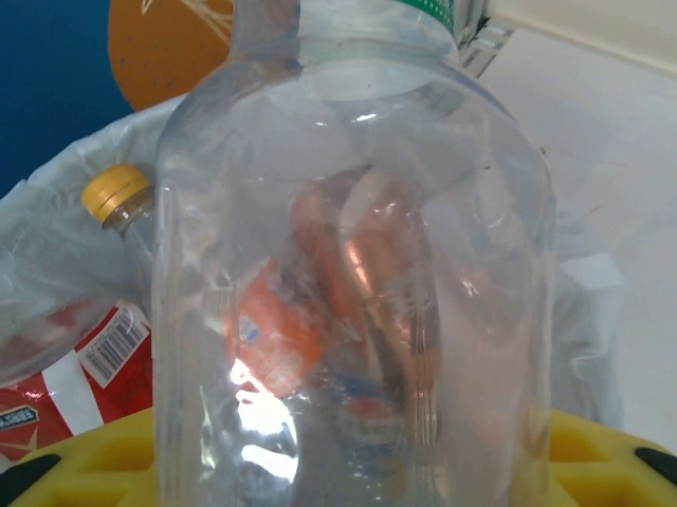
How far from the camera would you say the yellow-capped bottle near (116, 199) is?
Answer:
The camera is separated from the yellow-capped bottle near (116, 199) by 19.9 cm.
From this vantage point, how far off is the spot at (70, 182)?
Answer:
The spot at (70, 182) lies at roughly 20.3 cm from the camera.
Which of the spot at (58, 396) and the spot at (48, 176) is at the greater distance from the camera?
Answer:
Between the spot at (58, 396) and the spot at (48, 176), the object deeper in the scene is the spot at (48, 176).
What is the direct line distance between the spot at (70, 182) and the spot at (125, 350)?
Answer:
The straight-line distance between the spot at (70, 182) and the spot at (125, 350) is 8.9 cm.
Is the spot at (125, 350) further away from the camera than the spot at (200, 51)?
Answer:
No
depth from camera for the spot at (178, 55)
Answer:
The camera is separated from the spot at (178, 55) by 27.1 cm.
Give me the depth of the spot at (186, 75).
Answer:
Measured from the camera, the spot at (186, 75) is 28.5 cm away.
How far are the spot at (200, 51) and the yellow-capped bottle near (116, 199) from each other?
Answer:
The 3D distance between the spot at (200, 51) and the yellow-capped bottle near (116, 199) comes to 14.1 cm.
